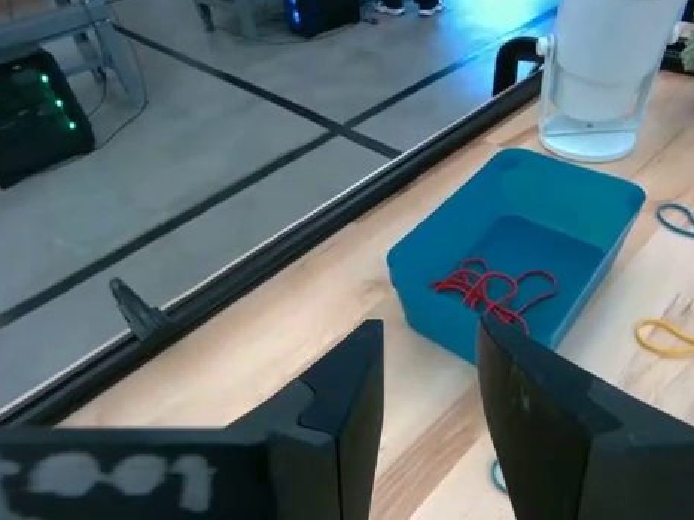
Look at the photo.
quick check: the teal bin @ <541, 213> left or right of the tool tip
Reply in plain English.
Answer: From the hand's current position, the teal bin @ <541, 213> is to the right.
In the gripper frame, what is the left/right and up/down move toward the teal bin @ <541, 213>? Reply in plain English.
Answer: To line the gripper up with the teal bin @ <541, 213> in its own frame, it should move 12.8 centimetres right and 5.9 centimetres down.
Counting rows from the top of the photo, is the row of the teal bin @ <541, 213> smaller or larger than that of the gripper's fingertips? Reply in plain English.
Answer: The row number is smaller for the teal bin @ <541, 213>.
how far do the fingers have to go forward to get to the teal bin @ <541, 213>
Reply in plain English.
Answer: Counting only the direction the gripper points, the teal bin @ <541, 213> is ahead of the jaw tips by 33.5 centimetres.
